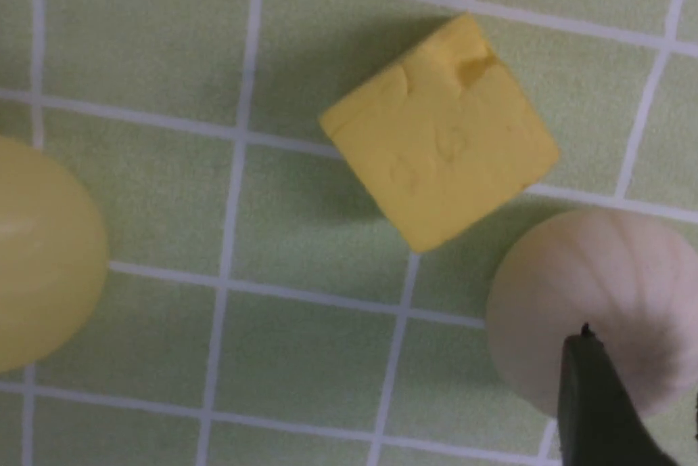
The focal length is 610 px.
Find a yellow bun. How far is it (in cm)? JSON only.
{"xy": [34, 231], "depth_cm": 13.2}
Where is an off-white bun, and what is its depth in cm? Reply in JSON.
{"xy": [602, 268], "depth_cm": 13.0}
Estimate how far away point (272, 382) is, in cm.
17.4
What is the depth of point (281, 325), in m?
0.17
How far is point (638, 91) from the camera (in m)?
0.15
